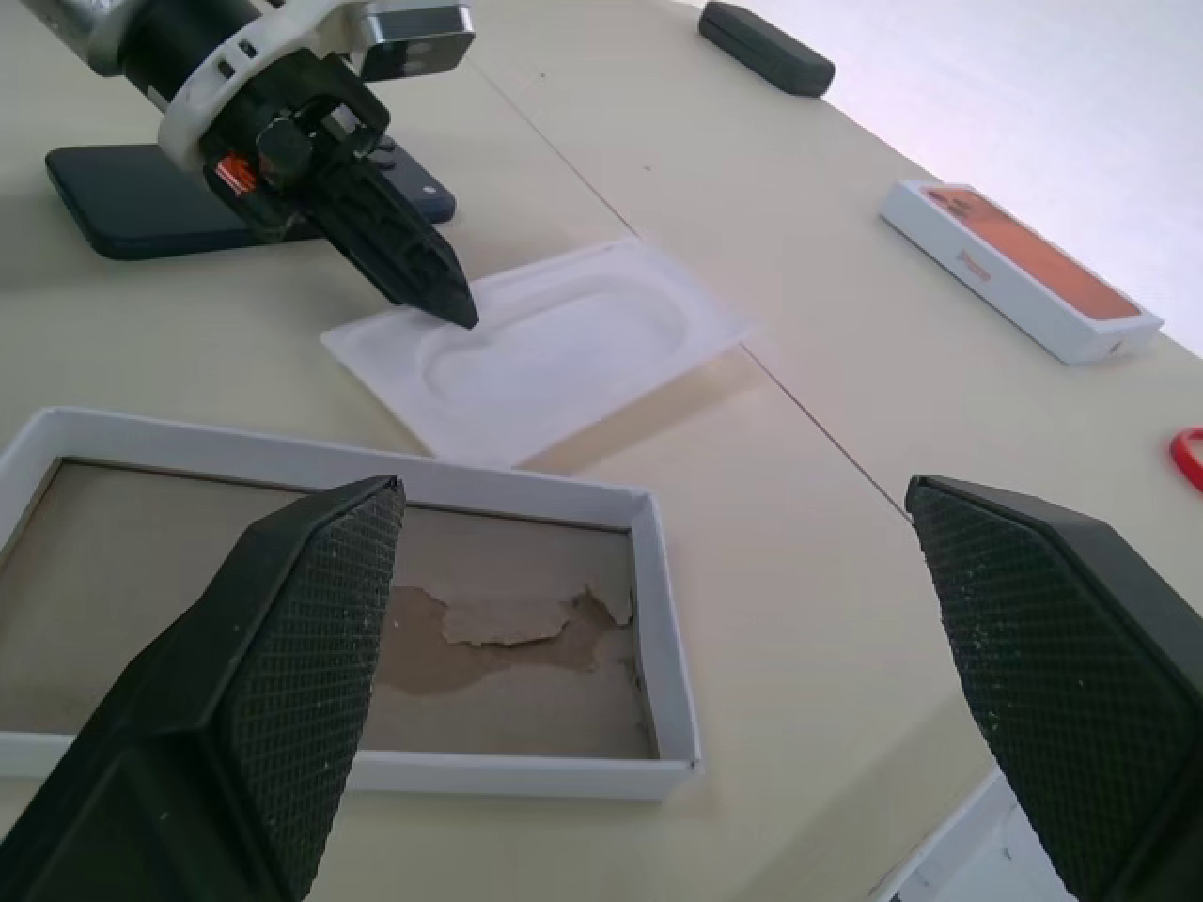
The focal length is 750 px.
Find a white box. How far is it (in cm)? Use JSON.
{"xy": [1046, 292], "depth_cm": 50.0}
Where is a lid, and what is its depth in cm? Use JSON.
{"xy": [583, 329], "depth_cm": 35.2}
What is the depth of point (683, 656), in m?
0.226
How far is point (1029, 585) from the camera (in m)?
0.074
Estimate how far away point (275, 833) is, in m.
0.063
